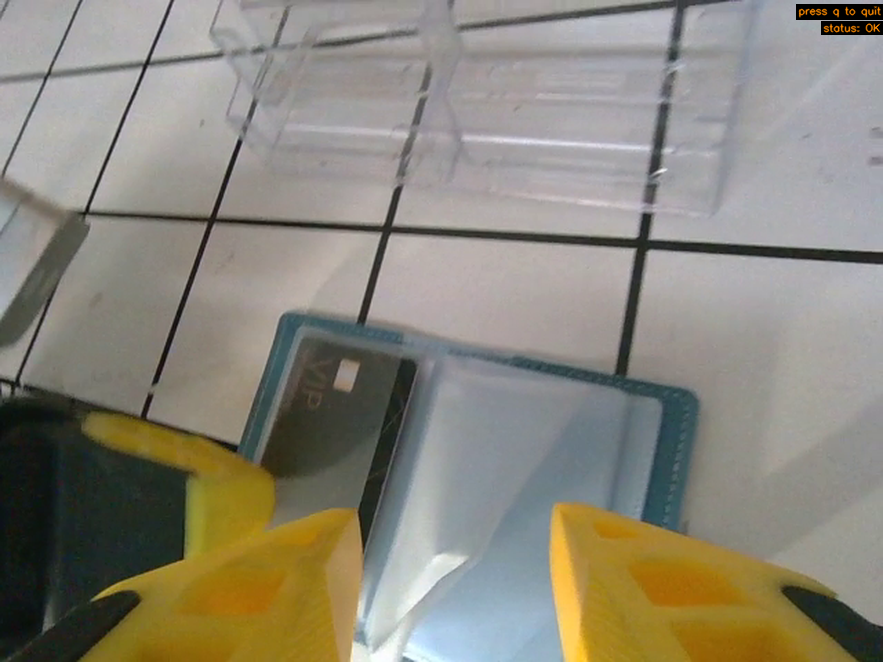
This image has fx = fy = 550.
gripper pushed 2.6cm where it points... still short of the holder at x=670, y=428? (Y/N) Y
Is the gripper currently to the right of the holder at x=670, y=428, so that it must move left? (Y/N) N
